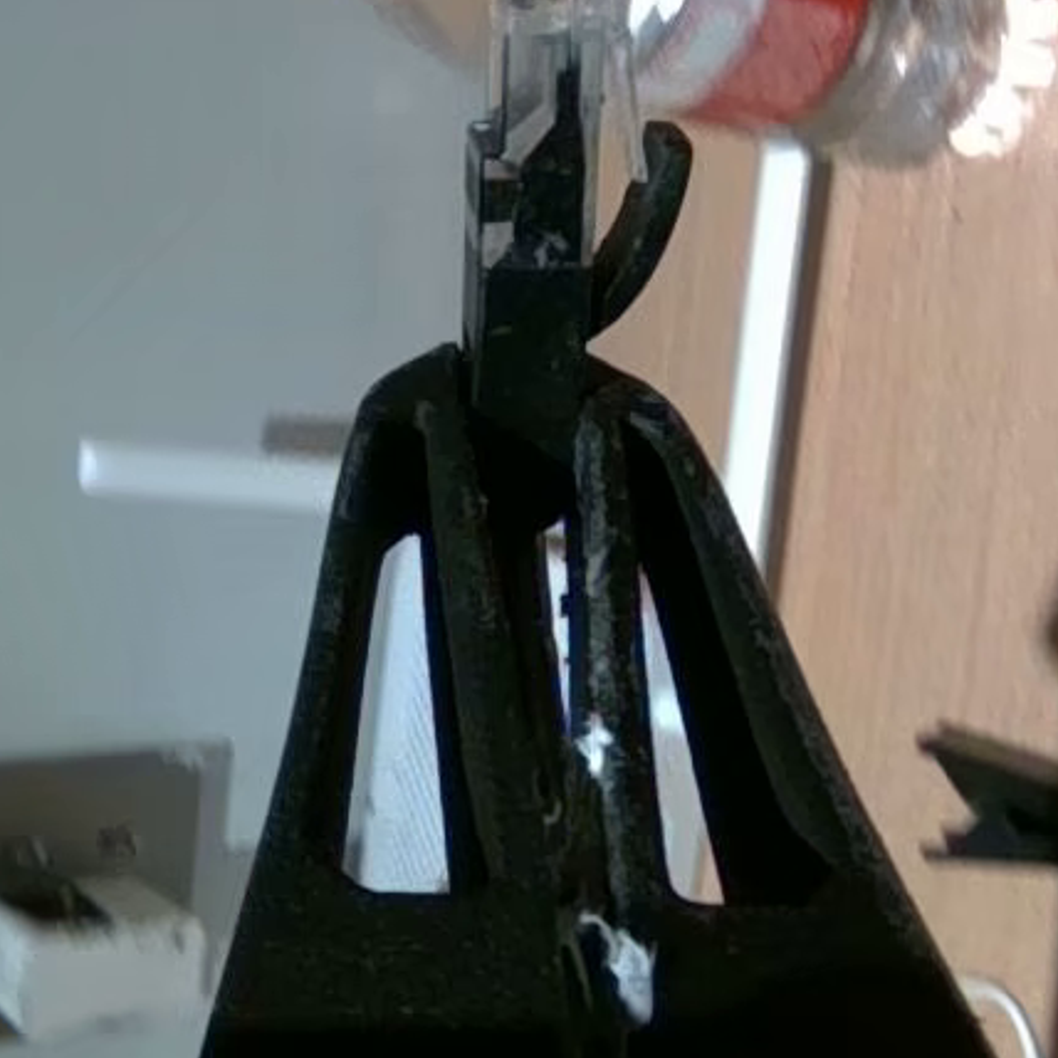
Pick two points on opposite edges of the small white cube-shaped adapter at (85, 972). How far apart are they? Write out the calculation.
True size: about 4.5 cm
Edges: (77, 879), (90, 1027)
Size in pixels = sqrt((90 - 77)^2 + (1027 - 879)^2) = 149 px
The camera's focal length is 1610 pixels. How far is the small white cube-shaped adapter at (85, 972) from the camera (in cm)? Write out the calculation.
Distance = focal length * true size / size in pixels = 1610 * 4.5 / 149 = 48.6 cm
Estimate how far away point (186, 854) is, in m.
0.54
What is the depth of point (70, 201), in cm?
49.4
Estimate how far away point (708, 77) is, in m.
0.37
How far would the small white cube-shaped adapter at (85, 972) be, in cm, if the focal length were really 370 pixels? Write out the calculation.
Distance = focal length * true size / size in pixels = 370 * 4.5 / 149 = 11.2 cm
